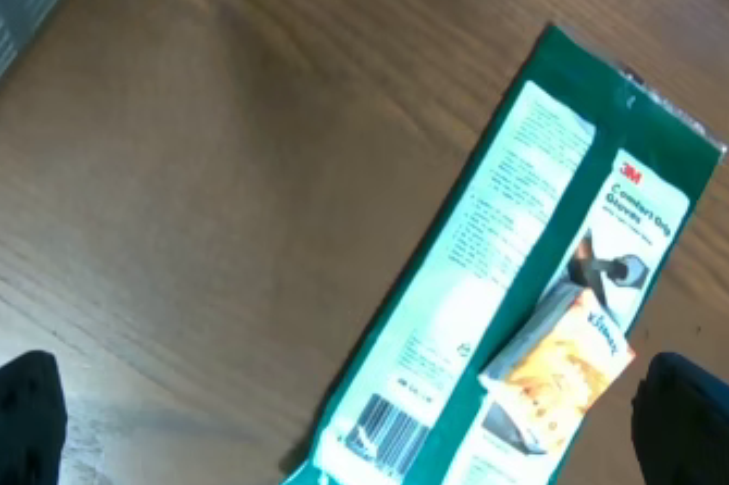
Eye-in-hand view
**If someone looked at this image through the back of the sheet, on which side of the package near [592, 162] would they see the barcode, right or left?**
Right.

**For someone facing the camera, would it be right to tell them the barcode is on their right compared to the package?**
Yes.

